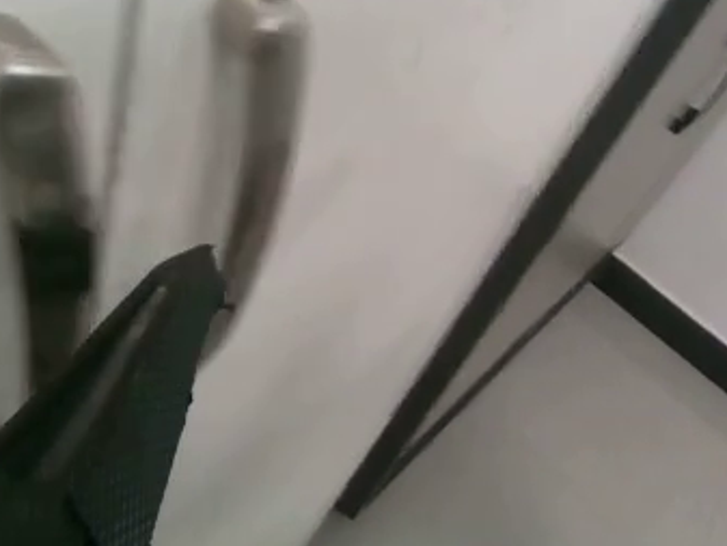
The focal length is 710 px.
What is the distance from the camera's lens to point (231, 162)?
20.6 centimetres

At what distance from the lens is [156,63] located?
0.532ft

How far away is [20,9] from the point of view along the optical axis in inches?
5.04

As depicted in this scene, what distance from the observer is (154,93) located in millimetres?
166

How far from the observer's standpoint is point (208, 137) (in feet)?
0.626

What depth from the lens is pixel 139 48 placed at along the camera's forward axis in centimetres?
15.6

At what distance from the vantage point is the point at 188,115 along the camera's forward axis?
180 millimetres

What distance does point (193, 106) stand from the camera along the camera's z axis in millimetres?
180

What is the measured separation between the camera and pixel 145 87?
16.3 cm
